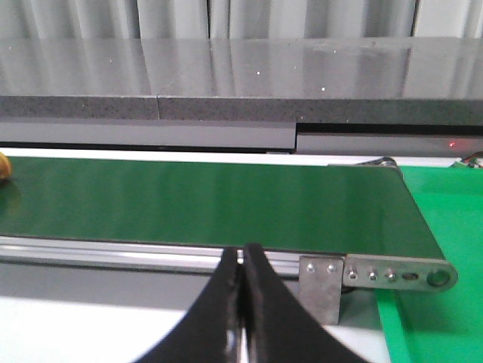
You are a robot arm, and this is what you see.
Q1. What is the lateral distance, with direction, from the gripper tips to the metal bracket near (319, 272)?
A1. right 5.9 centimetres

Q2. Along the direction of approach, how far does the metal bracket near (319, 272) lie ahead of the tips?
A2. 14.8 centimetres

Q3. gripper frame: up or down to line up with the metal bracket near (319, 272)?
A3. down

